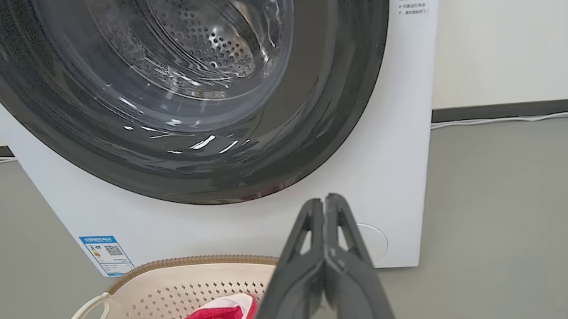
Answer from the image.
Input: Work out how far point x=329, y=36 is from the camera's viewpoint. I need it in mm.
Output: The depth of point x=329, y=36 is 367 mm.
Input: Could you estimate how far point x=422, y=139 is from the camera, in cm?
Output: Looking through the camera, point x=422, y=139 is about 44.6 cm away.
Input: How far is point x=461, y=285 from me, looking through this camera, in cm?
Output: From the lens, point x=461, y=285 is about 53.2 cm away.
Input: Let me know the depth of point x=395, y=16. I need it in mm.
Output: The camera is separated from point x=395, y=16 by 373 mm.
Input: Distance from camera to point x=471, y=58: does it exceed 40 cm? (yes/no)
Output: Yes.
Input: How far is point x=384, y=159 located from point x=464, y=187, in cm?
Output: The distance of point x=384, y=159 from point x=464, y=187 is about 35.2 cm.
